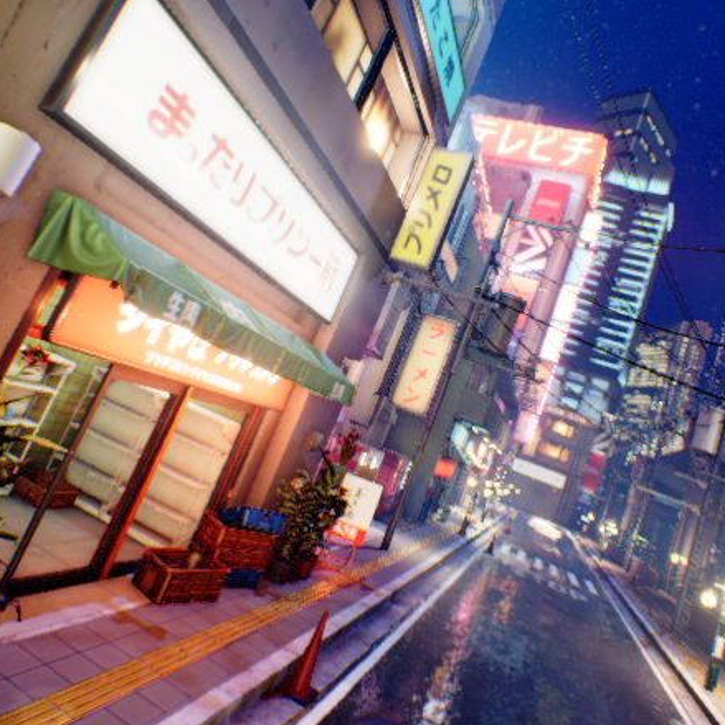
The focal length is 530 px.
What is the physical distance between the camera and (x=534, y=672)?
9569 mm

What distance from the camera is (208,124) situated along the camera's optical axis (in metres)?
5.19

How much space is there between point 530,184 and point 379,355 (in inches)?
1352

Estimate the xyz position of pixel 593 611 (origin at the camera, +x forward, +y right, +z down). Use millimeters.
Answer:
(17200, 7472, 7931)

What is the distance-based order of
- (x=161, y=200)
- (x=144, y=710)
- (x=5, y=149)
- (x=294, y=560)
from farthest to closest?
(x=294, y=560)
(x=161, y=200)
(x=144, y=710)
(x=5, y=149)

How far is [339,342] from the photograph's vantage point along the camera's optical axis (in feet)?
30.3

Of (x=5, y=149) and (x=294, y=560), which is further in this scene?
(x=294, y=560)

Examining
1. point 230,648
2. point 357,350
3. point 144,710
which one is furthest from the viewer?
point 357,350

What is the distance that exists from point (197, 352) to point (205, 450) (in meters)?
2.72

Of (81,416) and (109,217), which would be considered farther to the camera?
(81,416)

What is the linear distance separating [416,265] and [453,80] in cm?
374

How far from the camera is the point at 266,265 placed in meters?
6.83

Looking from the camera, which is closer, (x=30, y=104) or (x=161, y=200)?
(x=30, y=104)

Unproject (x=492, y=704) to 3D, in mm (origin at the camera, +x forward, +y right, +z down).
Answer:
(7700, 1854, 4734)

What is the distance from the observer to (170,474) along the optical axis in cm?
874

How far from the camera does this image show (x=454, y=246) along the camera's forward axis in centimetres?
2032

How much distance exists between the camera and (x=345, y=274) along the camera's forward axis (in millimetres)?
8891

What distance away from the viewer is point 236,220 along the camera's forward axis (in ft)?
19.8

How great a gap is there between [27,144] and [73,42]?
1.07 meters

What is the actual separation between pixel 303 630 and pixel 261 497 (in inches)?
84.5

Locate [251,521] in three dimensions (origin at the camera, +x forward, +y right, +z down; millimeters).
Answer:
(7455, -1459, 2098)

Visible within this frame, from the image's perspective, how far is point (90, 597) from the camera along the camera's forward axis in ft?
19.9

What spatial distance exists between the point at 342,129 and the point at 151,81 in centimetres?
315
